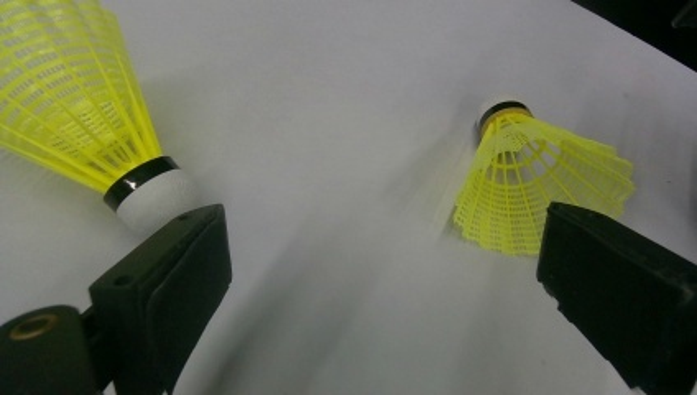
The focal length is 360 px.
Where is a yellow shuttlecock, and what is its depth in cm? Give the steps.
Pixel: (538, 165)
Edge pixels: (508, 254), (568, 131)
Apparent size = sqrt((568 - 508)^2 + (254 - 131)^2) = 137 px
Actual size: about 6.1 cm
Distance from the camera = focal length * actual size / apparent size = 360 * 6.1 / 137 = 16.0 cm
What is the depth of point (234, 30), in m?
0.198
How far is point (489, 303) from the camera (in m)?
0.152
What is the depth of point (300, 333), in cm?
12.9
